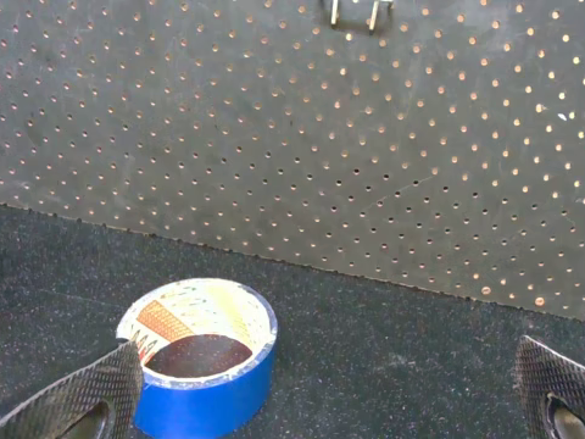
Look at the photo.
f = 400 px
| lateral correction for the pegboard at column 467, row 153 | Right |
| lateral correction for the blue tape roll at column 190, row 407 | Left |
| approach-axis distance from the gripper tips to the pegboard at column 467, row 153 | 24 cm |
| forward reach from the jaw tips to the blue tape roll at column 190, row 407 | 7 cm |
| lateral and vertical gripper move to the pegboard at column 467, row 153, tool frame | Right 11 cm, down 3 cm |
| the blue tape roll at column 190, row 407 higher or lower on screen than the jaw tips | Lower |
